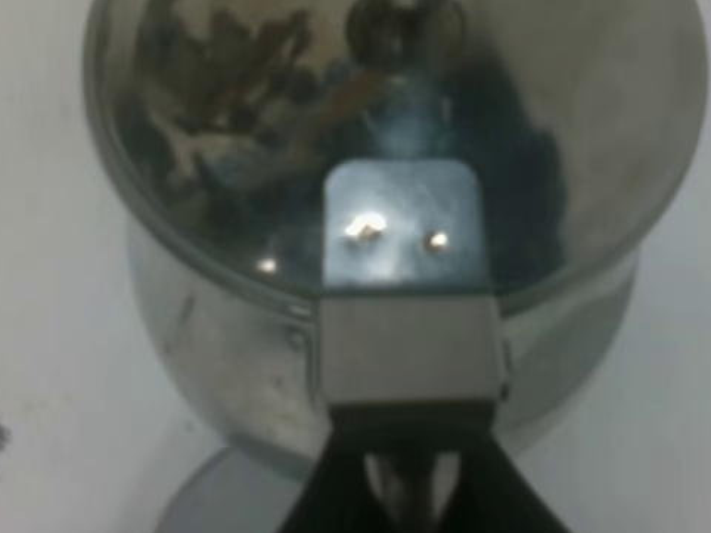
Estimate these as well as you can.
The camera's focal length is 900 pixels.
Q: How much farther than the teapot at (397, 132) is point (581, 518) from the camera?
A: Approximately 0.144 m
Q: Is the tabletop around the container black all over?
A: No, the surface around it is pale, close to white.
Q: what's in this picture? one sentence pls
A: A blurry close-up from above of a shiny metal pot-like container on a light surface, with dark parts at the bottom edge.
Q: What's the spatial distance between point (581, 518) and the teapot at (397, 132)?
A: Approximately 0.181 m
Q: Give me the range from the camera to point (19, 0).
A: Approximately 0.190 m
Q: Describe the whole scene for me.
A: A shiny, round metal pot-like container with a reflective top sits on a pale surface, seen from above and a bit blurry. A metal bracket with two bright rivet-like spots is fixed to its top, on the side nearest the camera. Dark parts, likely the gripper, come in from the bottom edge.
